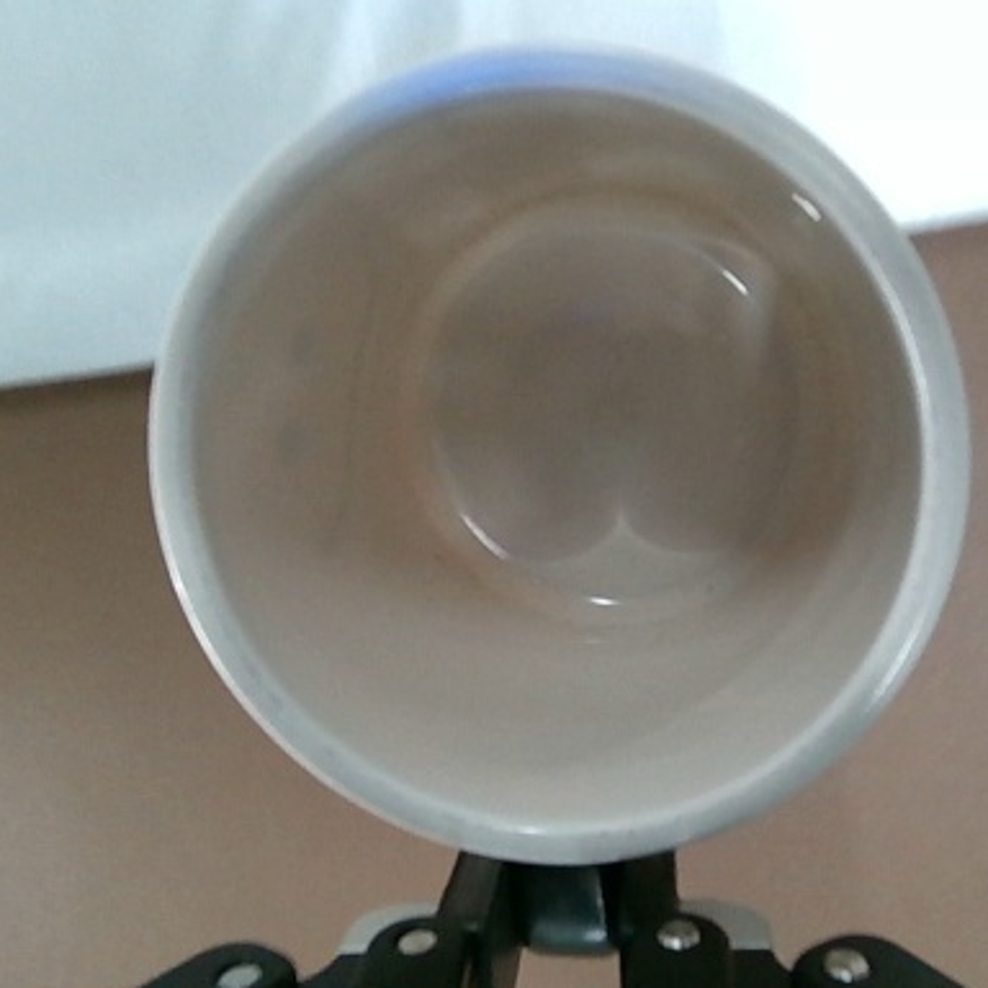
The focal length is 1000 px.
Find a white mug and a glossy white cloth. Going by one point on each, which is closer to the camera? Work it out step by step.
White mug: pixel (562, 436), depth ≈ 19.9 cm
Glossy white cloth: pixel (57, 57), depth ≈ 27.3 cm
Comparison: 19.9 < 27.3
Answer: white mug
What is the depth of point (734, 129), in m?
0.17
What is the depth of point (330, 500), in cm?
16.0
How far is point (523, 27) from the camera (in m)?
0.25
